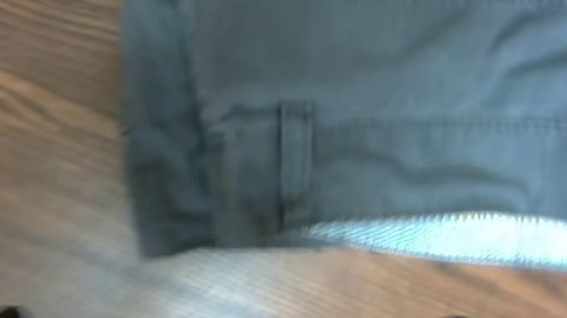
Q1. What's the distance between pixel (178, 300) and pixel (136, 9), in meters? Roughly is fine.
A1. 0.14 meters

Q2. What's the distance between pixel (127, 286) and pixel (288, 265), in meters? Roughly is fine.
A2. 0.08 meters

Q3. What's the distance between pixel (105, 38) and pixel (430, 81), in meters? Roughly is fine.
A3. 0.14 meters

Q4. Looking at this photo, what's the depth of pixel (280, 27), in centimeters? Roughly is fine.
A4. 19 centimeters

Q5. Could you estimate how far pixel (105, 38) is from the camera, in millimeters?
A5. 189 millimeters

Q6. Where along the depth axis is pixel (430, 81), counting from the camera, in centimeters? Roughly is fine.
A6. 20 centimeters

